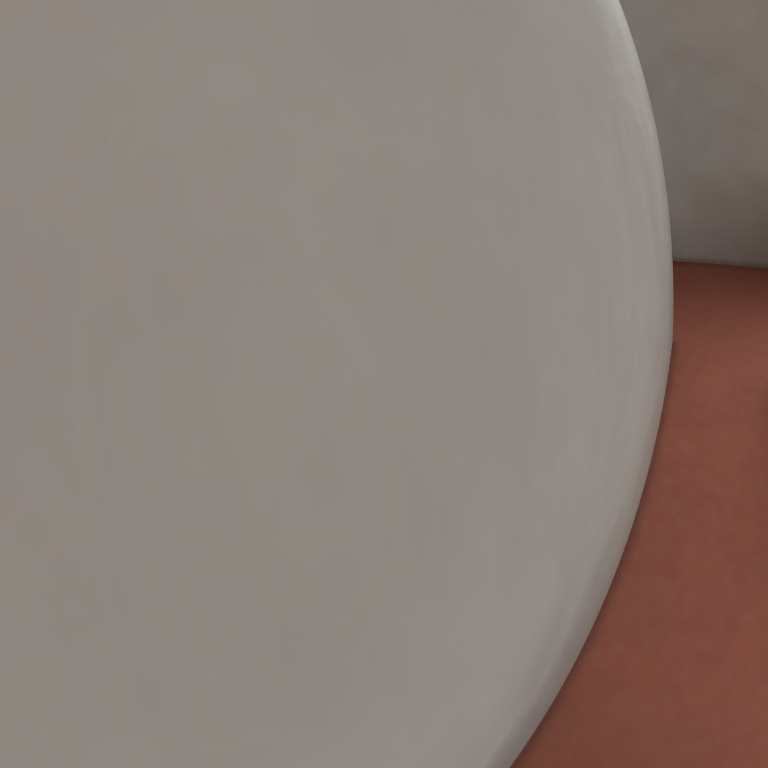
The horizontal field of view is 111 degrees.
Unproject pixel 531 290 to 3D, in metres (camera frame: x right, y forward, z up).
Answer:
(0.063, 0.158, 0.040)

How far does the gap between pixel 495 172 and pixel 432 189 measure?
4.3 cm

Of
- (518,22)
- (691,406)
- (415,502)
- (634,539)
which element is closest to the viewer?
(415,502)

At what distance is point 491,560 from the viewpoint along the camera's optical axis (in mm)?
167

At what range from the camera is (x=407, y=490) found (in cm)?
11.1

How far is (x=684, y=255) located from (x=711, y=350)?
2.948ft

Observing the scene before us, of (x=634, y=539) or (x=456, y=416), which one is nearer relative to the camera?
(x=456, y=416)

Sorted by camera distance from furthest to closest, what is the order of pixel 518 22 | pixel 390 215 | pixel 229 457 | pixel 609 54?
1. pixel 609 54
2. pixel 518 22
3. pixel 390 215
4. pixel 229 457

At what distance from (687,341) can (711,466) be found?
2.244 feet

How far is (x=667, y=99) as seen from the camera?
4.187ft

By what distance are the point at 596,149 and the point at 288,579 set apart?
33.6 cm

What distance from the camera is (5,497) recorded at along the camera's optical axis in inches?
1.55

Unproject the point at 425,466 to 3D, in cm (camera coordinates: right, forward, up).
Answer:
(1.2, 11.6, -2.5)

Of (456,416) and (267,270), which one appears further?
(456,416)

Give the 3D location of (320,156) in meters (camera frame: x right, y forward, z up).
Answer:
(-0.014, 0.075, 0.049)

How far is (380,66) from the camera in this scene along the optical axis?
8.1 cm

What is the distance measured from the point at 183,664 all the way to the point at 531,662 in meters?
0.375

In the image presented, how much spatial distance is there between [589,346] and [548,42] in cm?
20.6

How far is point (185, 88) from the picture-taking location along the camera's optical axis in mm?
51

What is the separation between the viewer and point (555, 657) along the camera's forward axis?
1.398ft

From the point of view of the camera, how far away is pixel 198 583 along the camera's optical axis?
6.6 centimetres

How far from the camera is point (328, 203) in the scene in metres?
0.078

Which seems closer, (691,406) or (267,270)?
(267,270)
